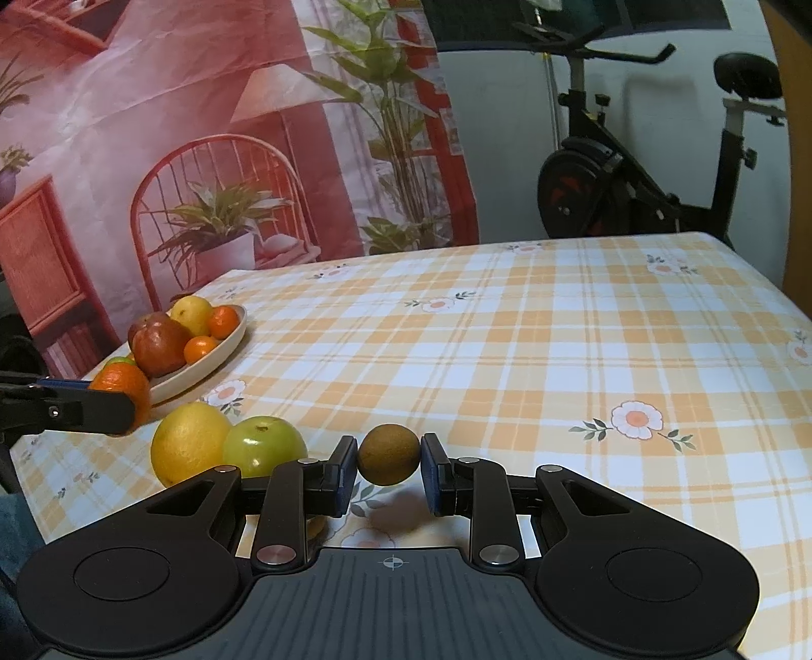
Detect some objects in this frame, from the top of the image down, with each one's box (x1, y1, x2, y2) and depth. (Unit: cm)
black exercise bike: [514, 23, 786, 245], 105.0 cm
yellow apple: [168, 295, 213, 337], 40.2 cm
white plate: [150, 305, 247, 406], 30.5 cm
red apple: [127, 312, 168, 350], 40.3 cm
red apple: [132, 315, 192, 378], 35.0 cm
green apple: [223, 416, 308, 477], 17.8 cm

